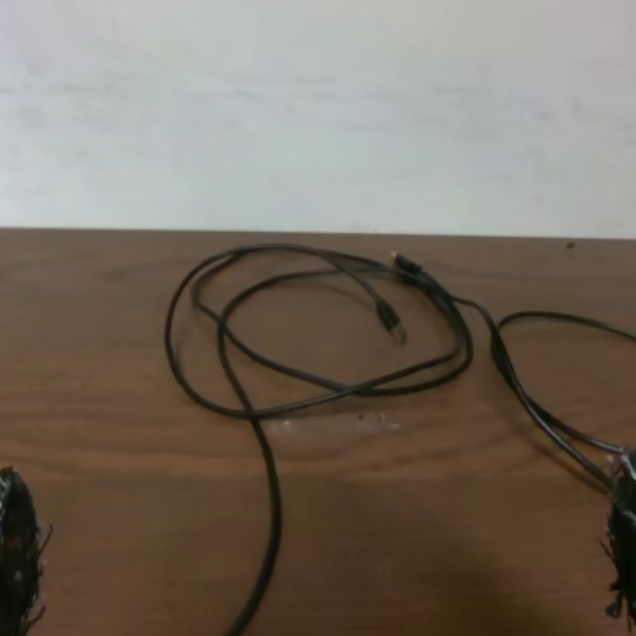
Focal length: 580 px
Would you say the small plug seen at column 386, row 311 is less than 20 centimeters from the gripper's fingertips?
(A) No
(B) Yes
=> A
